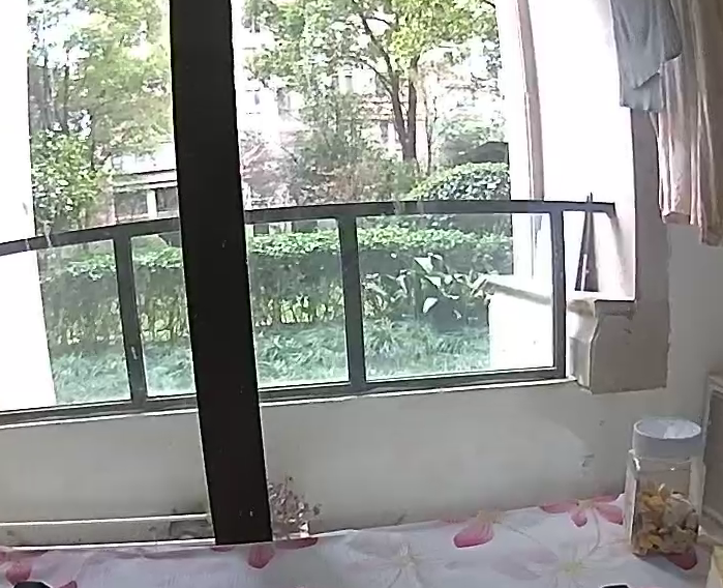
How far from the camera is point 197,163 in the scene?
0.634 metres

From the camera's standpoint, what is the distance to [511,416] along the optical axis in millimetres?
1750

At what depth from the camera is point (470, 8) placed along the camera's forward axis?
1.420 meters

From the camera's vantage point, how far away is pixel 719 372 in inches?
76.91

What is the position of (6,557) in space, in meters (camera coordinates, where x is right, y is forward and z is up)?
(-0.371, 0.547, -0.261)

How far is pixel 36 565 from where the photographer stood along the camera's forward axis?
1.745ft

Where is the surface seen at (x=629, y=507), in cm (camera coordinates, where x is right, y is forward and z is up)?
(24.2, 50.9, -18.0)

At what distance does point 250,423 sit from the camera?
0.659 metres

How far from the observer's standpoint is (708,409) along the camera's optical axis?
75.89 inches

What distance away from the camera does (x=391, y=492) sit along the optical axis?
1700 millimetres

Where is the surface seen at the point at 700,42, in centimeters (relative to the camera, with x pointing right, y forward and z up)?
(73.2, 117.7, 57.8)

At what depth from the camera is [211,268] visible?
0.644 m
